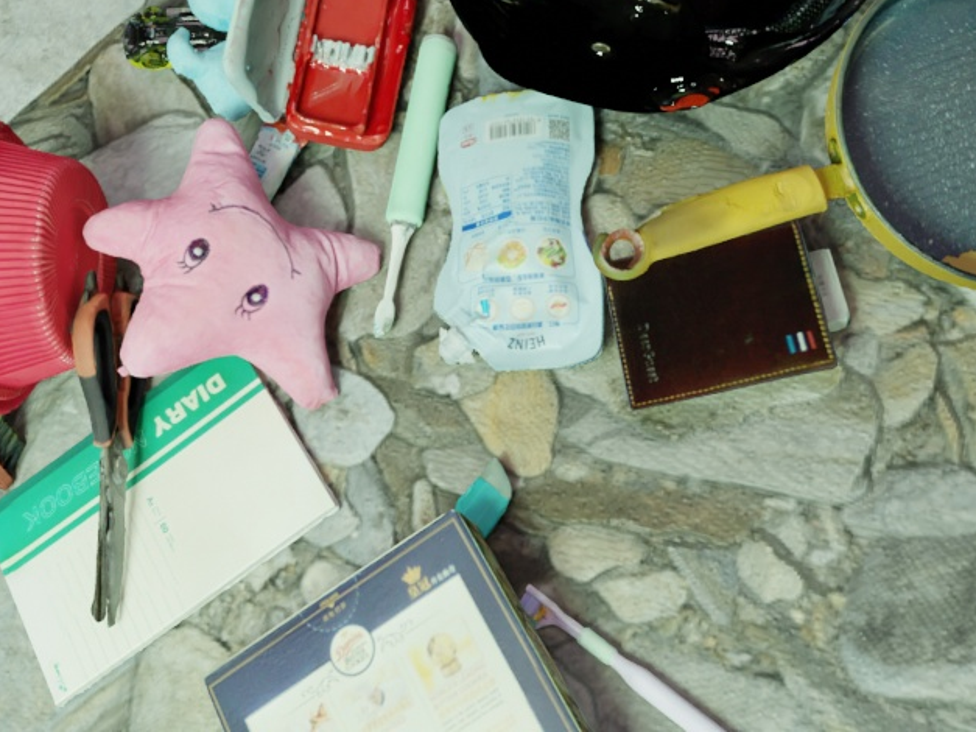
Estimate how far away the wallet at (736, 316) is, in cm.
83.9
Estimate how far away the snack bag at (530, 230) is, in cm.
92.0
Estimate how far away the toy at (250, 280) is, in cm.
92.2
